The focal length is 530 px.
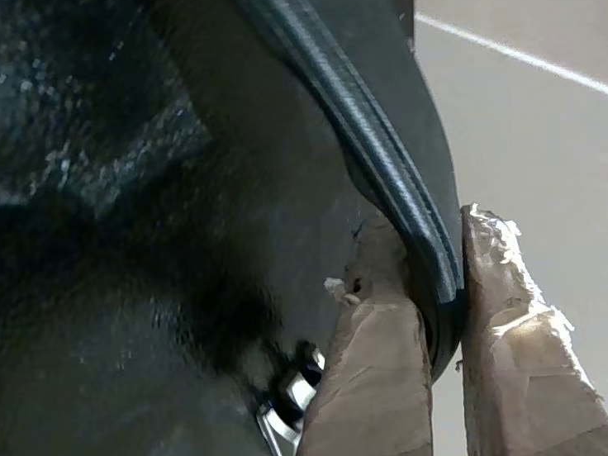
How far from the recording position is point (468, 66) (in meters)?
0.462

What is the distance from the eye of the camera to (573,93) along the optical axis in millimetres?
422

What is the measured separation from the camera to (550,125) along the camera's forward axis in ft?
1.416

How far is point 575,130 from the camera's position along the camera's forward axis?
0.423m

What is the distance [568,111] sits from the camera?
0.425 meters

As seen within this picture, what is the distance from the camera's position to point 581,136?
0.421 metres
